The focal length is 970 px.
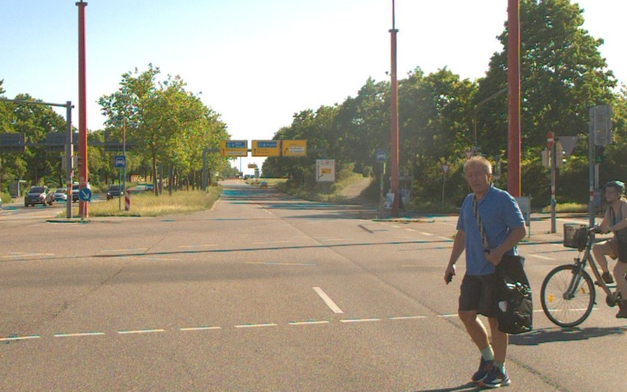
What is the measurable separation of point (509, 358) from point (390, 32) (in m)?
48.6

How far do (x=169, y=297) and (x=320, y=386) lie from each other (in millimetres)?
6136

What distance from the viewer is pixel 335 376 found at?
27.4 feet

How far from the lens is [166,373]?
8.40m

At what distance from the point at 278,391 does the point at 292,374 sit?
2.27 feet

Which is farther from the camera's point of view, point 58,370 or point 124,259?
point 124,259

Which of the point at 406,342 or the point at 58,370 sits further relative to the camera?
the point at 406,342

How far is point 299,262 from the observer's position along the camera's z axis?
66.6 feet

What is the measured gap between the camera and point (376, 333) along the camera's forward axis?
425 inches

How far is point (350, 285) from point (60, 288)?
15.3 feet

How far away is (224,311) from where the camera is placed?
1226 centimetres

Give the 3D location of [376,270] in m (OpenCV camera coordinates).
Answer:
(1.19, 1.35, 18.66)

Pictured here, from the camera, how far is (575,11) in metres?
66.7

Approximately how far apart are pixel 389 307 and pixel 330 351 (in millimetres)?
3655

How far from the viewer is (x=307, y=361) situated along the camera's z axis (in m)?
8.96

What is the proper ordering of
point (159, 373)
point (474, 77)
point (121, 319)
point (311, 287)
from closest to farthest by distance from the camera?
point (159, 373)
point (121, 319)
point (311, 287)
point (474, 77)

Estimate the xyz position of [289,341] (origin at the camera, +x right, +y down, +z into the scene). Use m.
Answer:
(-0.26, 1.44, 10.12)

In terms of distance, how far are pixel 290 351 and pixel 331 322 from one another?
209cm

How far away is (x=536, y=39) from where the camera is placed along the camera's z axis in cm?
6663

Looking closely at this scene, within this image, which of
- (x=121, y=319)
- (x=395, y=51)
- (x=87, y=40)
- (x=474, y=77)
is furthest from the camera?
(x=474, y=77)

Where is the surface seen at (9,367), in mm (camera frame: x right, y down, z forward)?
(-2664, 1439, 8331)

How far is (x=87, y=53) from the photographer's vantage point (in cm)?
4716

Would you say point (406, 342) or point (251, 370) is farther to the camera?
point (406, 342)
